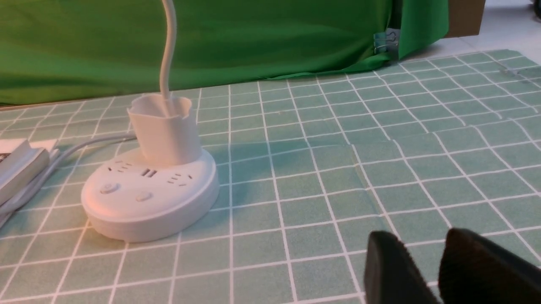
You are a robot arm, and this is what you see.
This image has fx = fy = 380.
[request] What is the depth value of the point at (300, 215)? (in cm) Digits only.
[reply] 36.4
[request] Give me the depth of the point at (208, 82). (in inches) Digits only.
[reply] 24.9
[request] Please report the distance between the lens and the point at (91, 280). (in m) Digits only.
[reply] 0.321
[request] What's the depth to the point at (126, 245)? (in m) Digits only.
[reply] 0.352
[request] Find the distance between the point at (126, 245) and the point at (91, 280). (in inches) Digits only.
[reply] 1.6
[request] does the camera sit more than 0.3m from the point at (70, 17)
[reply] yes
